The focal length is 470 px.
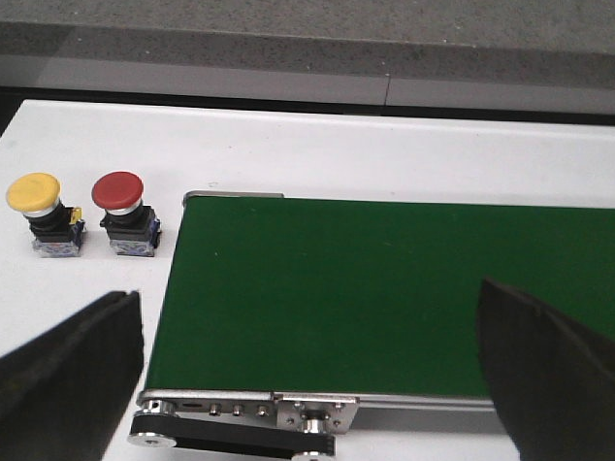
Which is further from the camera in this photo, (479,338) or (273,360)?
(273,360)

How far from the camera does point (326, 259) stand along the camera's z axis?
34.6 cm

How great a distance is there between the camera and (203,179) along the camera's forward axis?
0.477m

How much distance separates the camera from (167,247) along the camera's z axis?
43.0cm

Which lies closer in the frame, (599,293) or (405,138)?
(599,293)

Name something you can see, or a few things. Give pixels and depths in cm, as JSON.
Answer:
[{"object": "yellow button", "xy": [36, 212], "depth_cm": 36.7}, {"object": "red button", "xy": [121, 210], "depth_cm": 36.9}]

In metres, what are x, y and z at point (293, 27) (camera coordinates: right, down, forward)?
(-0.014, -0.205, 0.474)

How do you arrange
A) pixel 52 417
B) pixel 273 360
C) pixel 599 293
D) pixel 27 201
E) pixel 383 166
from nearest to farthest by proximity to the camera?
pixel 52 417 → pixel 273 360 → pixel 599 293 → pixel 27 201 → pixel 383 166

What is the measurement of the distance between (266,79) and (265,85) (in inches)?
0.40

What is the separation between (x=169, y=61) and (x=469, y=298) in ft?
1.248

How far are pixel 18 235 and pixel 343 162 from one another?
31.3cm

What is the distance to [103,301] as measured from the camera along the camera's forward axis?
0.294 feet

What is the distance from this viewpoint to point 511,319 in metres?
0.091

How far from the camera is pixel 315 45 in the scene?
47.1 cm

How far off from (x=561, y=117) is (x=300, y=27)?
1.052ft

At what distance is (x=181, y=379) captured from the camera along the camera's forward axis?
291 mm

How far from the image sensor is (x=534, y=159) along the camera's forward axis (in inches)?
20.09

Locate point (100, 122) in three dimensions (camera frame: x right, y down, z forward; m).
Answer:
(-0.227, -0.118, 0.520)
